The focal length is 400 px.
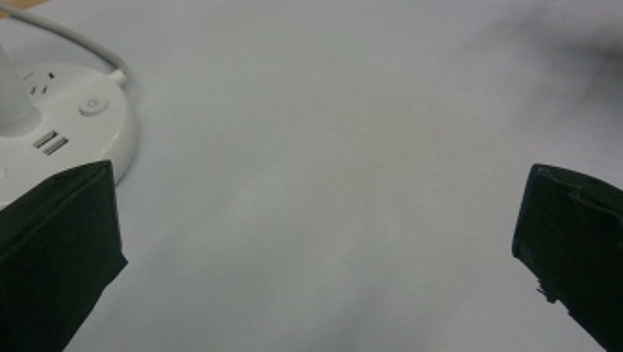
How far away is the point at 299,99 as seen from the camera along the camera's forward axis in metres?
0.289

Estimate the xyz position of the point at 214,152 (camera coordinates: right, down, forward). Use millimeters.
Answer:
(-61, -15, 249)

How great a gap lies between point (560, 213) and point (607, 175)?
0.788ft

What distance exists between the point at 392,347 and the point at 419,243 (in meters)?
0.059

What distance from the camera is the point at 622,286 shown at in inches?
2.72

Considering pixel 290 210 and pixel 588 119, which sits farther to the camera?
pixel 588 119

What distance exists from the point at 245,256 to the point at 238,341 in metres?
0.042

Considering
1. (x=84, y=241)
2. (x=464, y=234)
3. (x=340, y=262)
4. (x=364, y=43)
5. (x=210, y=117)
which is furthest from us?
(x=364, y=43)

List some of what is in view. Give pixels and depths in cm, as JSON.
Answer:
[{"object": "button", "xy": [91, 108], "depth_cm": 21.7}]

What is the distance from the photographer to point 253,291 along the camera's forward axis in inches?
7.70

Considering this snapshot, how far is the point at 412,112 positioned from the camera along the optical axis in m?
0.293

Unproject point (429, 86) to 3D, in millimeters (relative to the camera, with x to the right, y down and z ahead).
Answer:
(89, -69, 314)

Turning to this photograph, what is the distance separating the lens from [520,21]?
0.393 m

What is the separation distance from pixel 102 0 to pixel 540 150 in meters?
0.379

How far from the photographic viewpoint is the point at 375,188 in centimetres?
24.5

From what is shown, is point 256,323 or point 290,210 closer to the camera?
point 256,323

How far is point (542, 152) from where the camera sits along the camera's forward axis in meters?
0.280

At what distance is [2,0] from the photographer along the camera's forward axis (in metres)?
0.344
